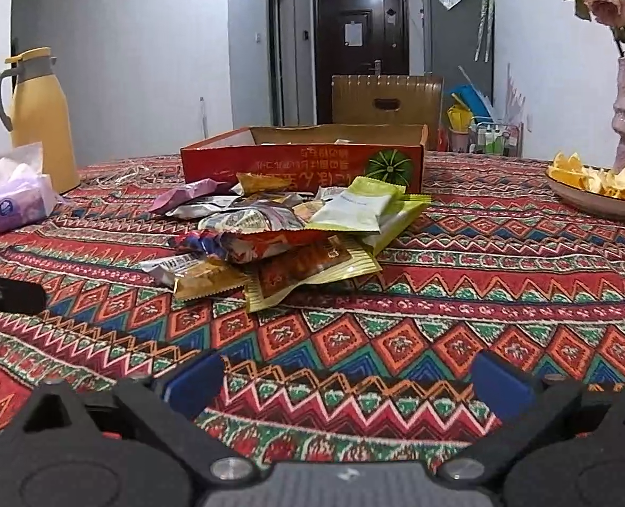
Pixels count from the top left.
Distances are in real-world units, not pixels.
Euclidean distance point column 91, row 19 to point column 254, row 330: 155.9 inches
point column 91, row 19 depth from viewpoint: 109.7 inches
point column 408, row 421 or point column 598, row 226 farther away: point column 598, row 226
point column 254, row 330/point column 184, row 107 closer to camera: point column 254, row 330
depth at point column 248, row 269: 11.5 inches
estimated 3D distance, point column 248, row 269 to point column 408, row 421: 6.6 inches
